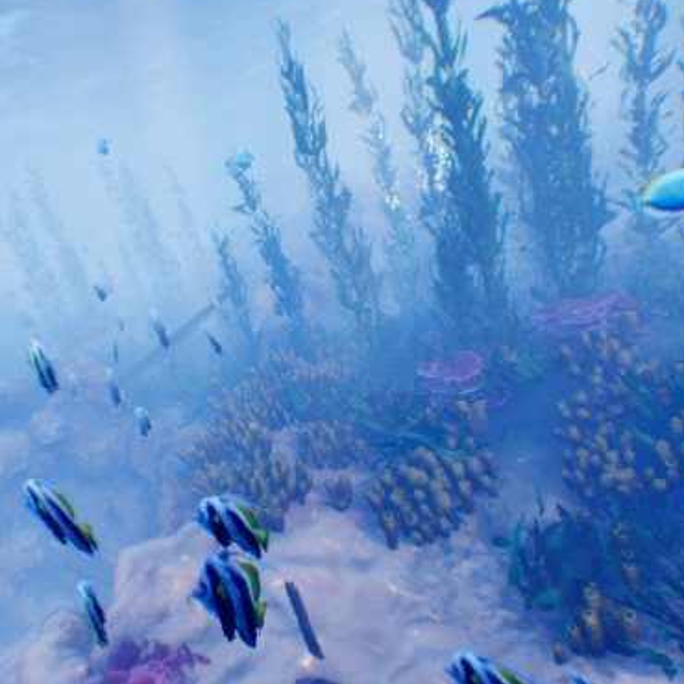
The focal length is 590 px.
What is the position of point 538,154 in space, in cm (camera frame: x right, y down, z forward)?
(327, -314, 1098)

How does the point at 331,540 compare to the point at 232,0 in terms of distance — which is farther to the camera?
the point at 232,0

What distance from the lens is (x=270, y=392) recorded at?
487 inches

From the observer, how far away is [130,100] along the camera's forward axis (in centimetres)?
4141

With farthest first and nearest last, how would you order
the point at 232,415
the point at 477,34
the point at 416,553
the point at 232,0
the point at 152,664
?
the point at 477,34 → the point at 232,0 → the point at 232,415 → the point at 416,553 → the point at 152,664

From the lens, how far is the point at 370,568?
781 cm

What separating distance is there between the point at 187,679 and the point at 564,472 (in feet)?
17.7

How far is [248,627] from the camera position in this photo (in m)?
3.15

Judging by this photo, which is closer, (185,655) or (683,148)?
(185,655)

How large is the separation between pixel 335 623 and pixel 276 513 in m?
1.90

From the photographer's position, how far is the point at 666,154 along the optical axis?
1066 inches

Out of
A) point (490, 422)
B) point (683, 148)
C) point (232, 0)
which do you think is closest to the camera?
point (490, 422)

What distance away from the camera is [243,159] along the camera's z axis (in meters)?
12.5

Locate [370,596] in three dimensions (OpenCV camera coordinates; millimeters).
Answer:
(334, 3254, 7376)

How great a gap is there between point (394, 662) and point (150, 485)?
939 cm

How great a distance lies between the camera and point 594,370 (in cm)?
912

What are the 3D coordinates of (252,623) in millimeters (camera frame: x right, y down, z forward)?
(-505, 1574, 3128)

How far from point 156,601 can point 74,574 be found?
1005 centimetres

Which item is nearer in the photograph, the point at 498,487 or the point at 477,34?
the point at 498,487

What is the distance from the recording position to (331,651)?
6531mm

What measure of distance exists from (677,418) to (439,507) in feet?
10.4

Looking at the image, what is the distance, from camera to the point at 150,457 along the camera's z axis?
1432cm

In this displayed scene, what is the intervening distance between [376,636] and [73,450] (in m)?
11.3
